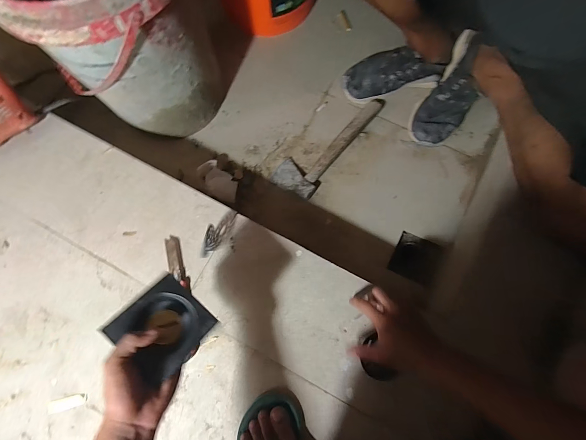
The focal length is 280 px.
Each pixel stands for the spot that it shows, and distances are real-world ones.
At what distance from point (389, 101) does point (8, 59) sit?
0.85m

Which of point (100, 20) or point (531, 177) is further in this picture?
point (531, 177)

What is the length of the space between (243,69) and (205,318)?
2.194ft

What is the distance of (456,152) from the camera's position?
68.1cm

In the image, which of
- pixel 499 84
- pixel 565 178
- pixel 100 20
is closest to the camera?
pixel 100 20

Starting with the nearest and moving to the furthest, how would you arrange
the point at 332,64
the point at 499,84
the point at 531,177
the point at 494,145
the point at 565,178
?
the point at 565,178 → the point at 531,177 → the point at 499,84 → the point at 494,145 → the point at 332,64

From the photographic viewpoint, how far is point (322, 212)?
2.151ft

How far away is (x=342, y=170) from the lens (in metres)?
0.69

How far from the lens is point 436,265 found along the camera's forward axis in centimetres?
62.9

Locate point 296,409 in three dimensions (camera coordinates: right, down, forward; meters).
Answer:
(0.006, 0.311, 0.459)

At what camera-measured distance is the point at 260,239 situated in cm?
52.5

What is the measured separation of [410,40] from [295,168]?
380 millimetres

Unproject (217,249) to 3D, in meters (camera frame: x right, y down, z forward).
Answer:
(-0.140, 0.054, 0.523)

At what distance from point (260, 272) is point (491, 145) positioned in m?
0.64

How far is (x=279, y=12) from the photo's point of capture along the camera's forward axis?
2.361ft

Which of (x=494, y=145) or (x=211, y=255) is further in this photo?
(x=494, y=145)

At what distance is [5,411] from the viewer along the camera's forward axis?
46.9 centimetres

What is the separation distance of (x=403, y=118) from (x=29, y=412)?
0.96m

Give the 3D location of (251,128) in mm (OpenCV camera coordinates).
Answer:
(-106, -236, 722)

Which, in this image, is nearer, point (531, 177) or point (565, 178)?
point (565, 178)

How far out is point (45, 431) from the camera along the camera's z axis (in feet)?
1.52

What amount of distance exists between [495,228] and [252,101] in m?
0.63

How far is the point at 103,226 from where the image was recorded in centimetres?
53.9
